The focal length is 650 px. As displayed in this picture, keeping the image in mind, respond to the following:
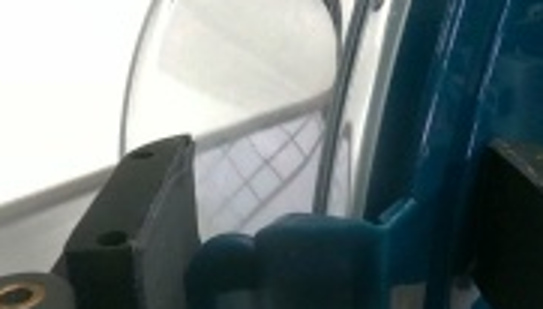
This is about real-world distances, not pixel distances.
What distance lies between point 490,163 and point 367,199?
0.027m

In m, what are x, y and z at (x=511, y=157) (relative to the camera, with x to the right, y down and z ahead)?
(0.038, 0.001, 0.103)

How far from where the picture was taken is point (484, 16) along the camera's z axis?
0.103m

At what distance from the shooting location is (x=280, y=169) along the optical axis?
0.114 m

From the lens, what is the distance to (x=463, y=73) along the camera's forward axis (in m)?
0.099

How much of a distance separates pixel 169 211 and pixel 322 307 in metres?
0.026

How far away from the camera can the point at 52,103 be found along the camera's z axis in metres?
0.447

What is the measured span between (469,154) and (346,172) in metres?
0.023

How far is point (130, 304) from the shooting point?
0.079 metres

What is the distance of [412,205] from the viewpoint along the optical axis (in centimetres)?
9.4

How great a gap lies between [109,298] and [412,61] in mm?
53

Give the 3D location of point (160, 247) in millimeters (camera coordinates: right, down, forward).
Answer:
(-15, 13, 89)

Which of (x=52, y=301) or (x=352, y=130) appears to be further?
(x=352, y=130)

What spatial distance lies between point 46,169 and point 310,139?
33.6 cm

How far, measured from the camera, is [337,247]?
8.8 centimetres

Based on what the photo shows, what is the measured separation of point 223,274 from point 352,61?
1.51 inches

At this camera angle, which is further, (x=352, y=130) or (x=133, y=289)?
(x=352, y=130)

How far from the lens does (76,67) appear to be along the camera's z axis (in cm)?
47.8

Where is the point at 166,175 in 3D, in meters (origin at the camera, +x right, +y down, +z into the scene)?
(-0.016, 0.003, 0.098)

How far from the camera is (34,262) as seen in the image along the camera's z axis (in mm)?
369
